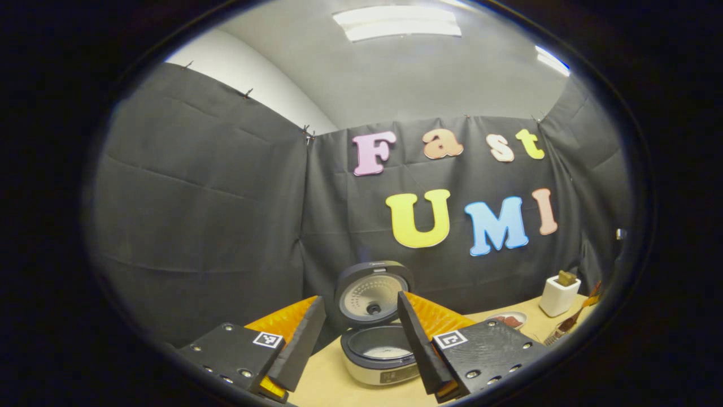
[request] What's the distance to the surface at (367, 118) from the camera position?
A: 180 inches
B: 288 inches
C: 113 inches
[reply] C
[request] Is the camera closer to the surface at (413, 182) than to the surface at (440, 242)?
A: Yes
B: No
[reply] B
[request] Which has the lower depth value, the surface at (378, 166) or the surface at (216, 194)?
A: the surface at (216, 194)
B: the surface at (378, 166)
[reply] A
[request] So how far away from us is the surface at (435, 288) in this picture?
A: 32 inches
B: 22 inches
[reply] A
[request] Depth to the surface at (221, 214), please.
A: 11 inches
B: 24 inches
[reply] B
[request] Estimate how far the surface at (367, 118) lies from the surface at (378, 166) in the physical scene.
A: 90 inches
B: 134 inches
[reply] A
